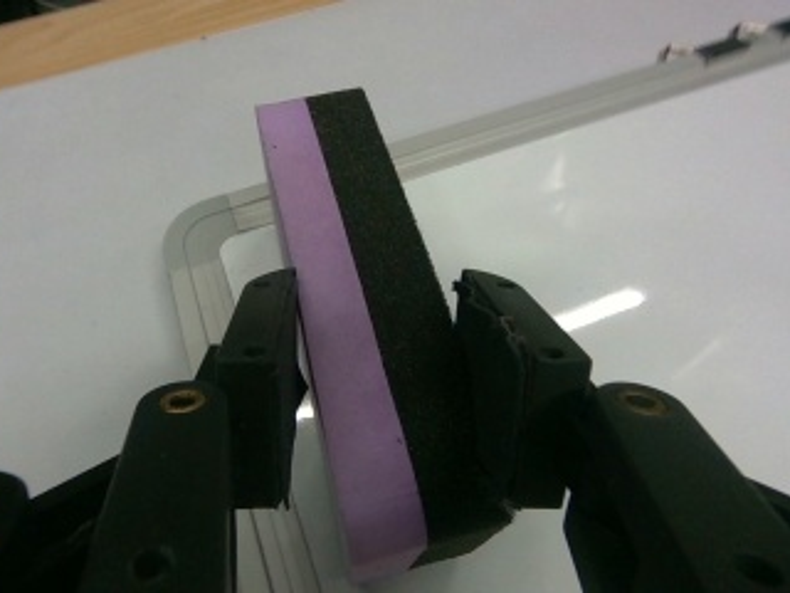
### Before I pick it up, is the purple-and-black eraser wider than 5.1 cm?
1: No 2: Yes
1

